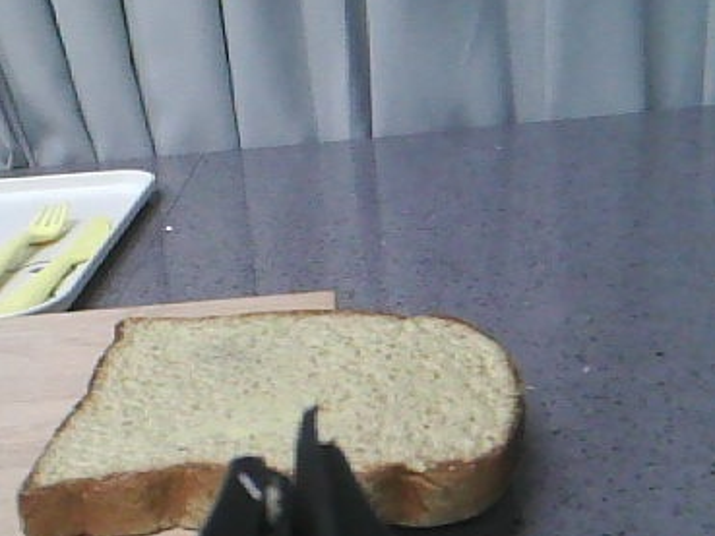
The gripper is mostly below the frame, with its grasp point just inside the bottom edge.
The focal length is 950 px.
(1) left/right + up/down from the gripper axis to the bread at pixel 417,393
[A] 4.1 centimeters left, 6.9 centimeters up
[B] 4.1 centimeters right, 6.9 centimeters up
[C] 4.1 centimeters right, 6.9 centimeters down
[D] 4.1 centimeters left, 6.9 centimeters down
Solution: C
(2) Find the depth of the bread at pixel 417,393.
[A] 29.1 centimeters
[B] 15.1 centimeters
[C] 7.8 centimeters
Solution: A
